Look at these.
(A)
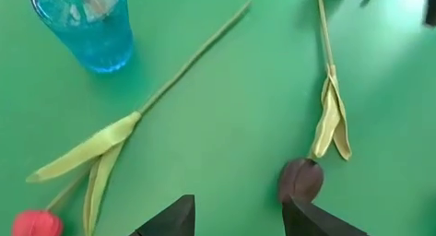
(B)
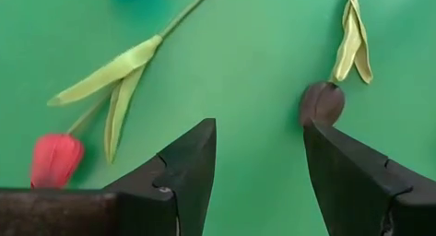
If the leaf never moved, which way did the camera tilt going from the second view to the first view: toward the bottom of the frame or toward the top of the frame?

Toward the top of the frame.

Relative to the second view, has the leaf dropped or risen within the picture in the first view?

Dropped.

